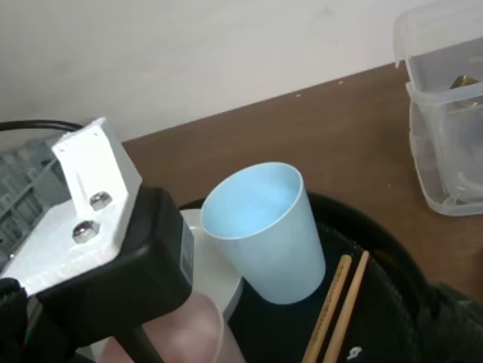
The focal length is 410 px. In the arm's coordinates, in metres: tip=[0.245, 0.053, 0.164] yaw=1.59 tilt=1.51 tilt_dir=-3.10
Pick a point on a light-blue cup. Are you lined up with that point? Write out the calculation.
Light-blue cup: at (256, 210)
Where the gripper would land if it went straight down: below the picture
Offset right in the picture ≈ -0.025 m
Offset up in the picture ≈ 0.198 m
Picture right, in the arm's axes = (cos(yaw), sin(yaw)) = (cos(1.59), sin(1.59)) = (-0.019, 1.000)
Picture up, in the arm's axes = (-sin(yaw), cos(yaw)) = (-1.000, -0.019)
Move = offset right * picture right + offset up * picture up = -0.025 * (-0.019, 1.000) + 0.198 * (-1.000, -0.019) = (-0.198, -0.029) m
New position = tip + move = (0.245, 0.053) + (-0.198, -0.029) = (0.047, 0.024) m
Distance to move = sqrt((-0.198)^2 + (-0.029)^2) = 0.200 m
Lined up (within 0.02 m)? 0.200 >= 0.02, so no
